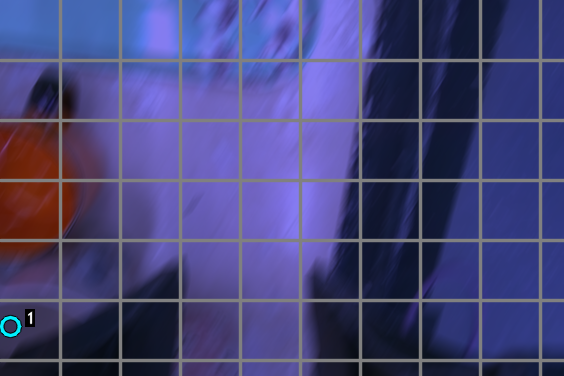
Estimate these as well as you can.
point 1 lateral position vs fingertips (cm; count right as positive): -15.2
